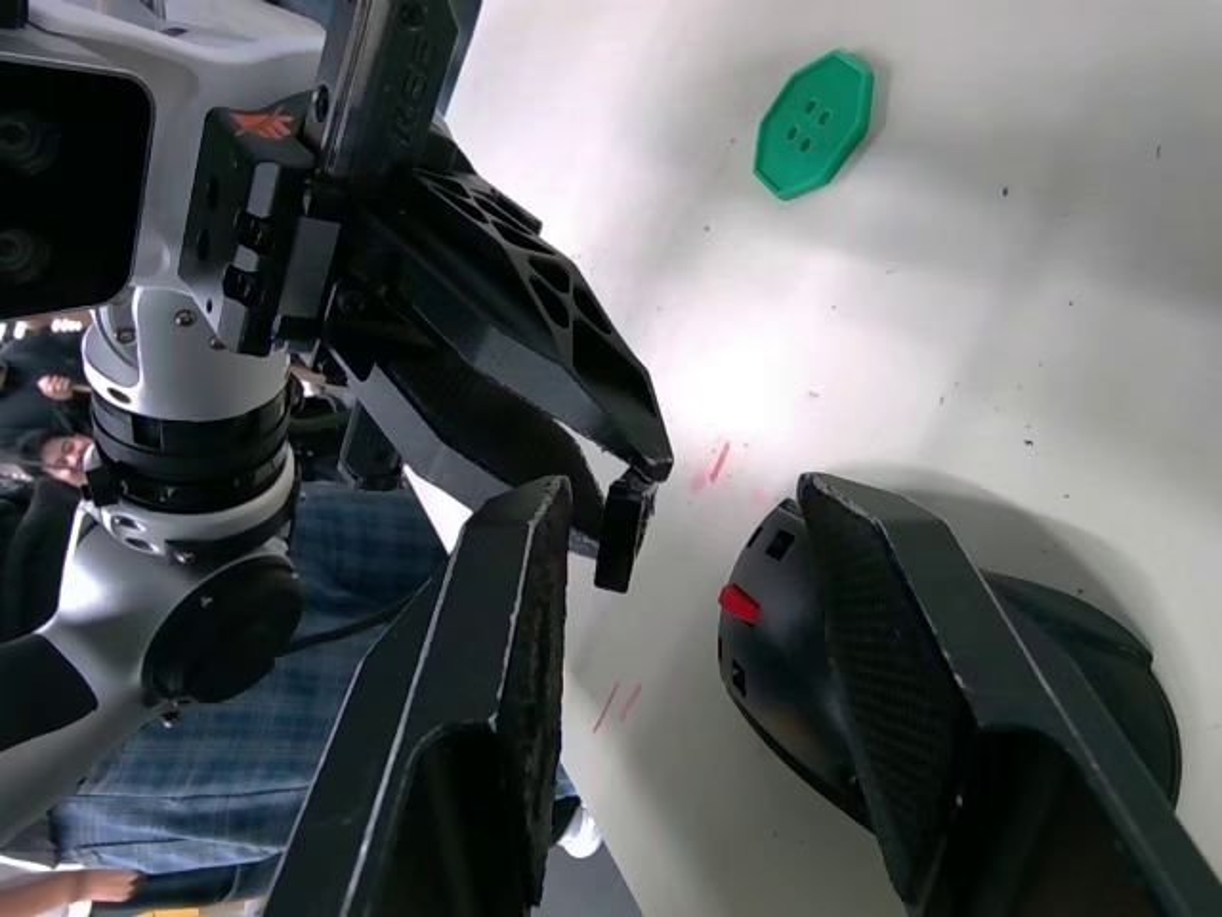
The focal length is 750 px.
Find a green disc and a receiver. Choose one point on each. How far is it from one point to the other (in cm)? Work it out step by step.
Green disc: pixel (816, 125), depth ≈ 23.6 cm
Receiver: pixel (623, 533), depth ≈ 10.5 cm
Gap across the image ≈ 13.2 cm
Depth gap = 23.6 - 10.5 = 13.1 cm
Total distance = sqrt(gap across the image^2 + depth gap^2) = sqrt(13.2^2 + 13.1^2) = 18.6 cm
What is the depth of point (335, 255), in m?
0.132
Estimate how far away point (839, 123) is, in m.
0.229
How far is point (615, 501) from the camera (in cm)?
10.4
